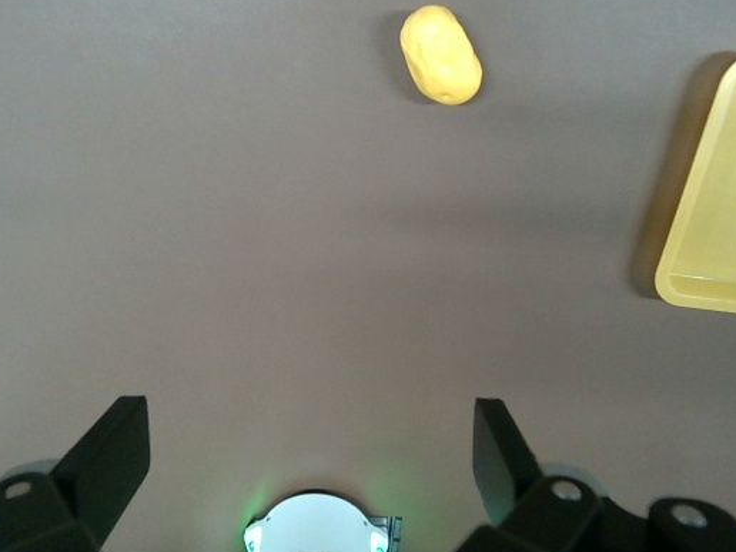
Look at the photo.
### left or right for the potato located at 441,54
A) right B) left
A) right

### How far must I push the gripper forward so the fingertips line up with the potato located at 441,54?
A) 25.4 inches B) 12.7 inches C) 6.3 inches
B) 12.7 inches

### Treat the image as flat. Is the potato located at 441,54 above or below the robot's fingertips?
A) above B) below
A) above

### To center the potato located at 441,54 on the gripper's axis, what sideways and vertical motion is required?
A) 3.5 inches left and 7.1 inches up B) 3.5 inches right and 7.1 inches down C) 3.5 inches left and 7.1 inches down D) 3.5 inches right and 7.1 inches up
D) 3.5 inches right and 7.1 inches up

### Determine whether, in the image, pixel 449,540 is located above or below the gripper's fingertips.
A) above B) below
B) below

